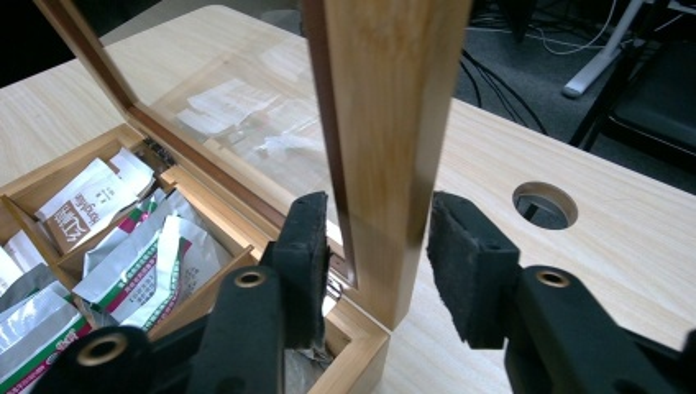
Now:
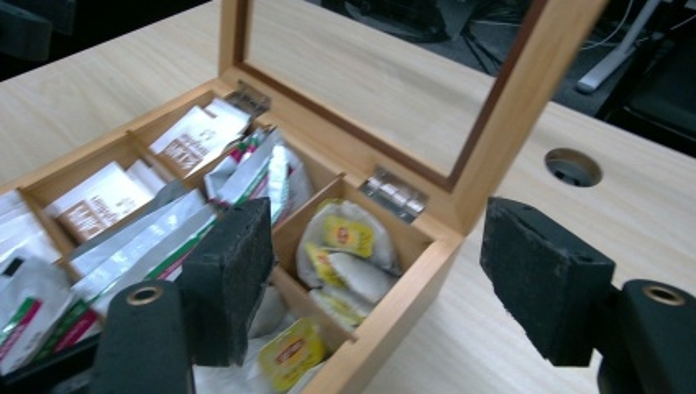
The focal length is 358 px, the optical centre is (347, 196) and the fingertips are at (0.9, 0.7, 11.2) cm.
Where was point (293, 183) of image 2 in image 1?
[191, 259]
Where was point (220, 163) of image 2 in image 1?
[106, 236]
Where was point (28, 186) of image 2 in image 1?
out of view
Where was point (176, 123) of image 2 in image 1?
[73, 181]
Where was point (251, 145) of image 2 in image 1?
[148, 211]
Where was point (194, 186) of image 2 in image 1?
[61, 273]
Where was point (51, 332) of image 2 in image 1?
out of view
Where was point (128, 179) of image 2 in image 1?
[6, 254]
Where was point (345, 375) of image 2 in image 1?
out of view
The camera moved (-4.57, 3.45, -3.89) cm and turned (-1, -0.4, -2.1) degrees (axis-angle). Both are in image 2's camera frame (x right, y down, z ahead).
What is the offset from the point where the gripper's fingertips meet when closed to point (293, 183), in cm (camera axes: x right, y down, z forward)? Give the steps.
Same point in image 1: (191, 259)
Lens distortion: small
Without the rotation = (191, 259) rotated by (1, 0.4, 2.1) degrees = (192, 247)
Shift in x = 192 - 293 = -101 px
Pixels from centre = 192 - 347 = -155 px
Depth = (focal length · move right - pixels from centre · move ahead) / shift = (358 · (-4.57) - (-155) · (-3.89)) / (-101) = (-1636.06 - 602.95) / (-101) = -2239.01 / (-101) = 22.2 cm
Right of the camera = (x - centre x) · depth / focal length = (293 - 347) · 22.2 / 358 = -3.3 cm
Down from the camera = (y - centre y) · depth / focal length = (183 - 196) · 22.2 / 358 = -0.8 cm
From the fingertips = (right, down, depth) - fingertips = (-3.3, -0.8, 22.2) - (0.9, 0.7, 11.2) = (-4.2, -1.5, 11.0) cm
Would the fingertips close on that exact spot? no
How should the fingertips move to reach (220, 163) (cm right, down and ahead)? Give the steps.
Same point in image 1: (106, 236)
Lens distortion: small
Without the rotation = (106, 236) rotated by (1, 0.4, 2.1) degrees = (109, 221)
Shift in x = 109 - 220 = -111 px
Pixels from centre = 109 - 347 = -238 px
Depth = (focal length · move right - pixels from centre · move ahead) / shift = (358 · (-4.57) - (-238) · (-3.89)) / (-111) = (-1636.06 - 925.82) / (-111) = -2561.88 / (-111) = 23.1 cm
Right of the camera = (x - centre x) · depth / focal length = (220 - 347) · 23.1 / 358 = -8.2 cm
Down from the camera = (y - centre y) · depth / focal length = (163 - 196) · 23.1 / 358 = -2.1 cm
From the fingertips = (right, down, depth) - fingertips = (-8.2, -2.1, 23.1) - (0.9, 0.7, 11.2) = (-9.1, -2.8, 11.9) cm
Would the fingertips close on that exact spot? no
